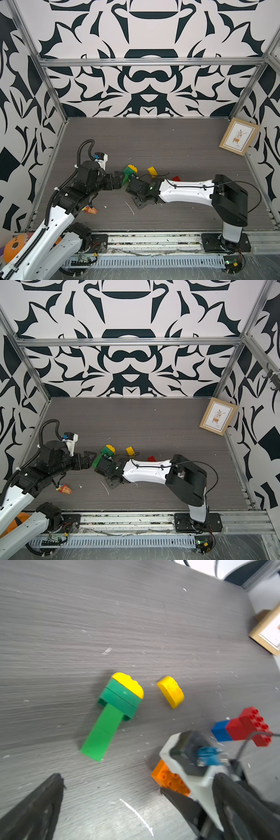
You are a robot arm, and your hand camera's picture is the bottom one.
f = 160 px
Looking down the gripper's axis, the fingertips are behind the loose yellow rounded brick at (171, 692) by 22 centimeters.
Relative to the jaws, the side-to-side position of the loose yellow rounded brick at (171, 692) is 7 centimeters to the right.
